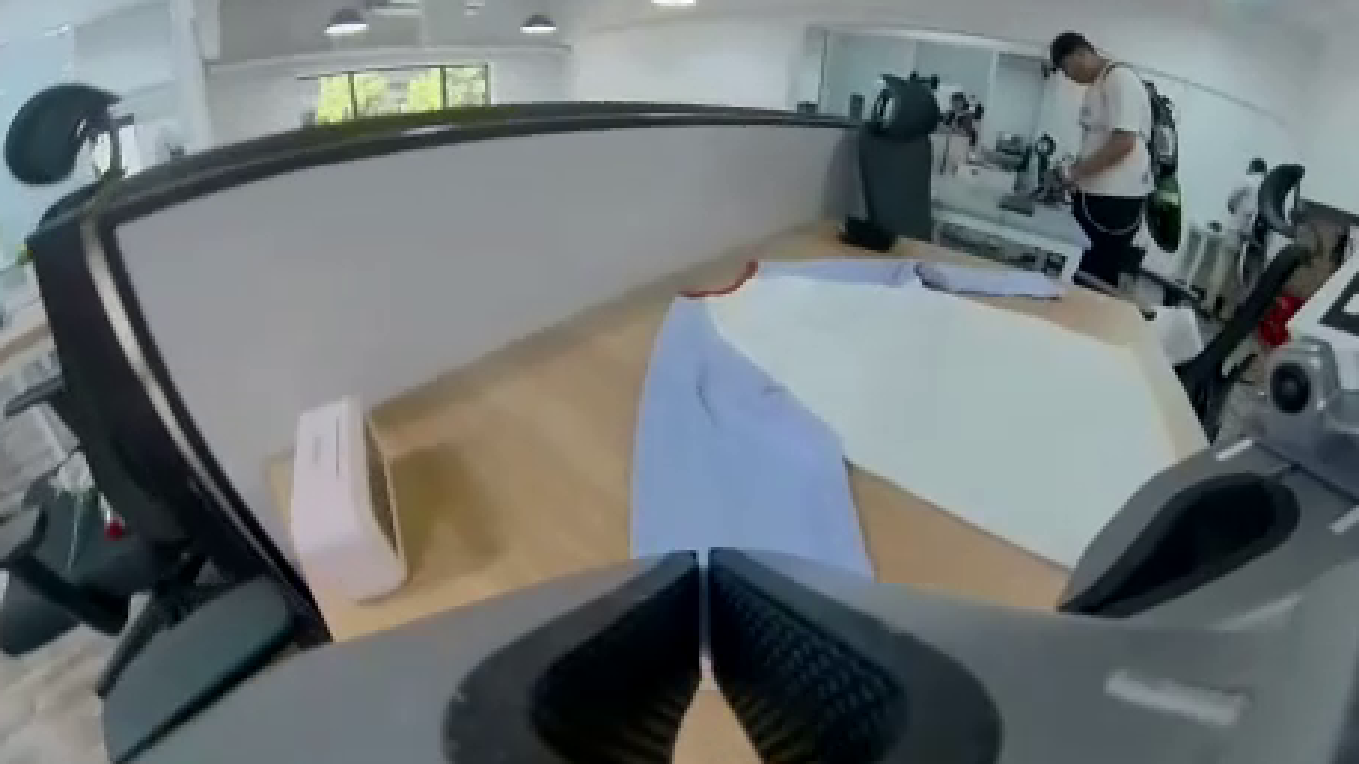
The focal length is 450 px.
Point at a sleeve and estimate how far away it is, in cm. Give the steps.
Pixel: (736, 447)
Edges: (636, 424), (841, 443)
Size in pixels = sqrt((841 - 636)**2 + (443 - 424)**2) = 206 px
Real size ~ 17.9 cm
Distance = focal length * real size / size in pixels = 450 * 17.9 / 206 = 39.1 cm
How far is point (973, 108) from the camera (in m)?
4.940
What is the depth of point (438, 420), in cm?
38.7
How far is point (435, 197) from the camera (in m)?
0.382
